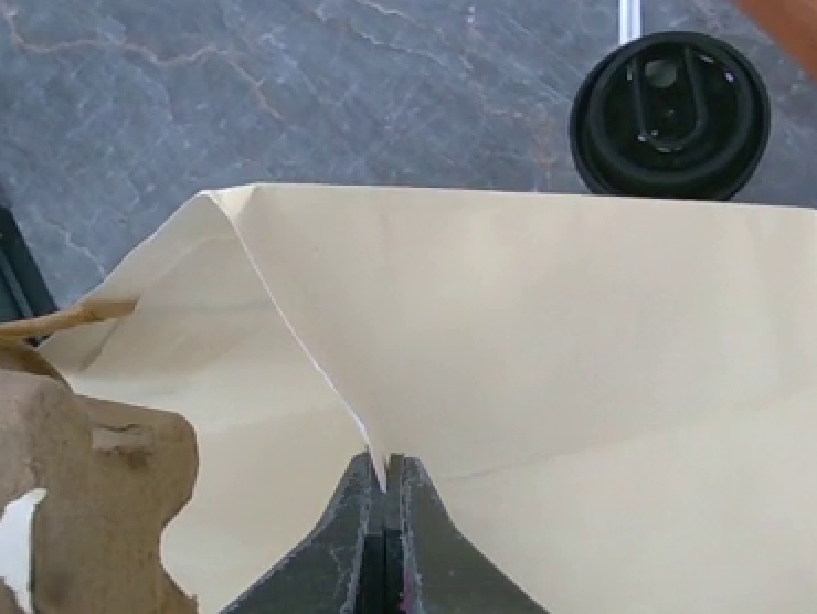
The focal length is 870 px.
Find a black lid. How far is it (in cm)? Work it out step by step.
Position in the image: (672, 115)
Opposite edges: (573, 110), (769, 118)
Size in the image = √((769 − 573)² + (118 − 110)²) = 196 px
Physical size ≈ 8.6 cm
Depth = focal length × physical size / size in the image = 870 × 8.6 / 196 = 38.2 cm
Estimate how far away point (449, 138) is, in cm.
51.8
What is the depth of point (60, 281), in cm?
54.6
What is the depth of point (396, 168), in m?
0.520
